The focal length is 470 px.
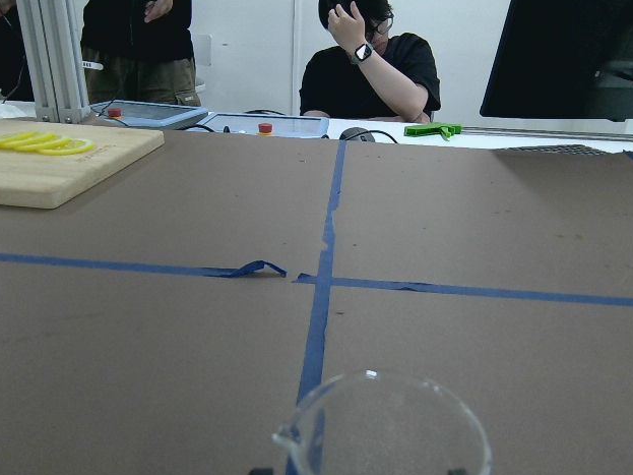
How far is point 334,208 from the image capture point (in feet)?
1.453

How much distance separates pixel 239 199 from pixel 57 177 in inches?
6.44

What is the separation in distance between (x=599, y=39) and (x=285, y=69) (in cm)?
193.8

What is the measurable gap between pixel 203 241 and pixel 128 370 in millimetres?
147

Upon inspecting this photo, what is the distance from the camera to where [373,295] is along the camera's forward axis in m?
0.305

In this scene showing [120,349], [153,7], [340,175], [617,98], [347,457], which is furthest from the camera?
[153,7]

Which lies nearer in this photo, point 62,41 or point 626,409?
point 626,409

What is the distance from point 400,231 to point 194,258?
172 mm

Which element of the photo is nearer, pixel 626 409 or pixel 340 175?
pixel 626 409

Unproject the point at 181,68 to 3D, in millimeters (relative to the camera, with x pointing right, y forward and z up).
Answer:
(-467, 1625, 584)

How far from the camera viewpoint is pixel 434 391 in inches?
8.92

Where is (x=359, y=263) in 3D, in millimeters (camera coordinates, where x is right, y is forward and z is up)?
(31, 344, -19)

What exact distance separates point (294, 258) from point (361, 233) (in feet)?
0.238

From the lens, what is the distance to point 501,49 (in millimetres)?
663

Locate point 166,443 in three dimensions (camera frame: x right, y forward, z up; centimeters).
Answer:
(-6.2, 19.5, -8.5)

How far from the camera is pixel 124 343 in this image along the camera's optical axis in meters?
0.252

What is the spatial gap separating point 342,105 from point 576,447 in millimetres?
1377

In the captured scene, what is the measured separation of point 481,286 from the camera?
32.2cm

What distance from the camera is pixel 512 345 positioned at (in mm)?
264

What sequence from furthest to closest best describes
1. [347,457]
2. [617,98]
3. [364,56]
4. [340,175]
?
1. [364,56]
2. [617,98]
3. [340,175]
4. [347,457]

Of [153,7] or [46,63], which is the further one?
[153,7]

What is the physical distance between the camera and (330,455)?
0.193m

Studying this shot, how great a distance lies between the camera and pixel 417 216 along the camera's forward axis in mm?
433
